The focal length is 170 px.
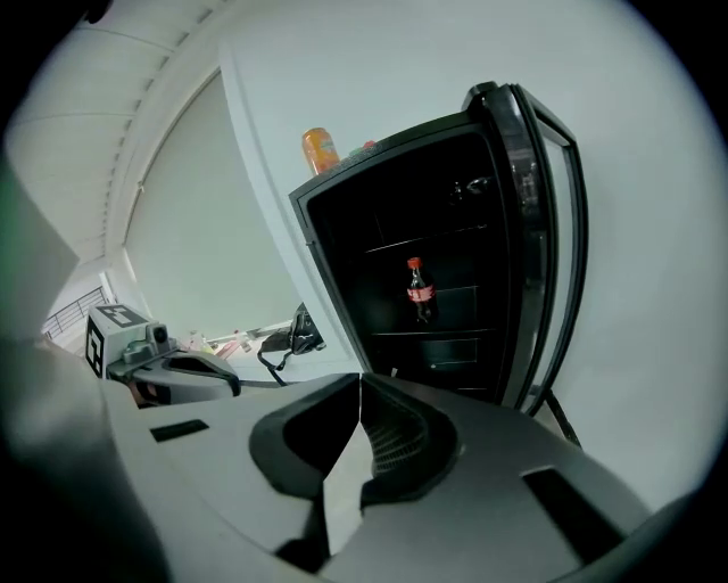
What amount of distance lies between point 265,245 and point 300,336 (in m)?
0.591

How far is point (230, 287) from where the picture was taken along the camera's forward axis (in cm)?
111.2

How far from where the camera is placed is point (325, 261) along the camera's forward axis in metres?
0.375

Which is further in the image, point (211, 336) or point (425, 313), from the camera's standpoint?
point (211, 336)

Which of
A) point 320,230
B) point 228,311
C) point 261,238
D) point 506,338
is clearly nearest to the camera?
point 506,338

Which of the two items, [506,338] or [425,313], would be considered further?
[425,313]

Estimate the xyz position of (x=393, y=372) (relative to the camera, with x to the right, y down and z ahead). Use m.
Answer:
(0.108, 0.298, 0.588)

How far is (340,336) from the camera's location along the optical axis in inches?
37.62

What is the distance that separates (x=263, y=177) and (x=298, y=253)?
16.96 inches

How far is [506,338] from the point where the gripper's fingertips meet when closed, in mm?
310

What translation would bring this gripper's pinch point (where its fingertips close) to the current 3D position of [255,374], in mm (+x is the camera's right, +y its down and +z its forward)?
(-965, 695, 1208)

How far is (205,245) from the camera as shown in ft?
3.282

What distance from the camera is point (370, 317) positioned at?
49.7cm

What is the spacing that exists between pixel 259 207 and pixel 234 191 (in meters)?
0.230

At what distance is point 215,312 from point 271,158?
1364 millimetres

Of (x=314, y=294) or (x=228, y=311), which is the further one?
(x=228, y=311)

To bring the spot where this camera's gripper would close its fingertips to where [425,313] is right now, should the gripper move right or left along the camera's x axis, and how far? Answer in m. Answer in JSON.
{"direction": "right", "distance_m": 0.171}

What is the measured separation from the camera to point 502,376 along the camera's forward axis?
11.13 inches

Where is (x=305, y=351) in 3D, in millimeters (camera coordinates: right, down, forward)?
(-373, 388, 1045)

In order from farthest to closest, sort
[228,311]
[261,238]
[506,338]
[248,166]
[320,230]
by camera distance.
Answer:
1. [228,311]
2. [261,238]
3. [248,166]
4. [320,230]
5. [506,338]

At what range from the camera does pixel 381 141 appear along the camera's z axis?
21.2 centimetres

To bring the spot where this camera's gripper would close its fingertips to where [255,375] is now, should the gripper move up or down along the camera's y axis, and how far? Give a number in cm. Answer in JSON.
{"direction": "down", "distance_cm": 71.2}

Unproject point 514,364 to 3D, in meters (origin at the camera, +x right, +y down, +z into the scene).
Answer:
(0.288, 0.141, 0.250)

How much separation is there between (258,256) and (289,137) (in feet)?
2.251

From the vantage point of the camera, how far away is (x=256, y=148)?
2.070 feet

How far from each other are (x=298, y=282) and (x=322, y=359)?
52.8 cm

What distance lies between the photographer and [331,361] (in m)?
1.055
